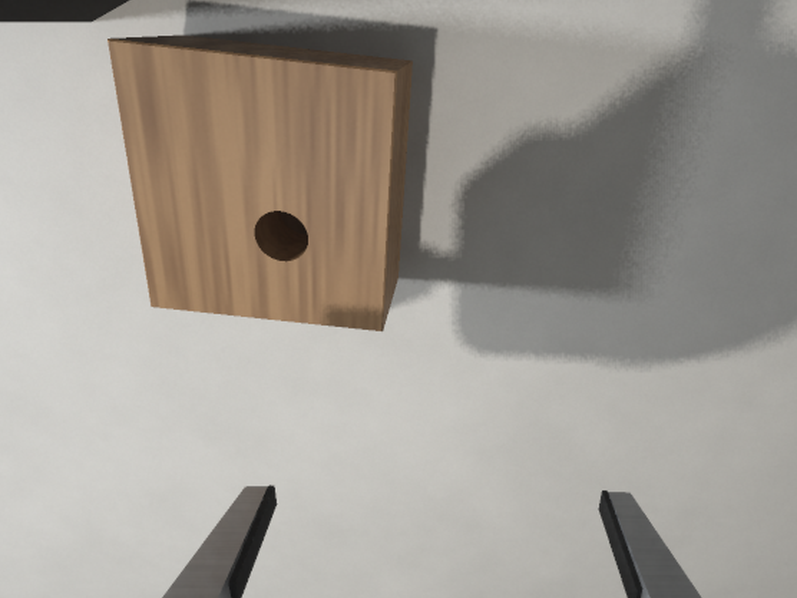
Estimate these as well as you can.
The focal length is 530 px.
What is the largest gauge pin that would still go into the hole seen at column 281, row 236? roughly 0.015 meters
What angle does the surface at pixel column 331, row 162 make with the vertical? roughly 90°
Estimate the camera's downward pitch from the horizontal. roughly 61°
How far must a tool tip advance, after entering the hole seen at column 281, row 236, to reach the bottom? roughly 0.022 meters
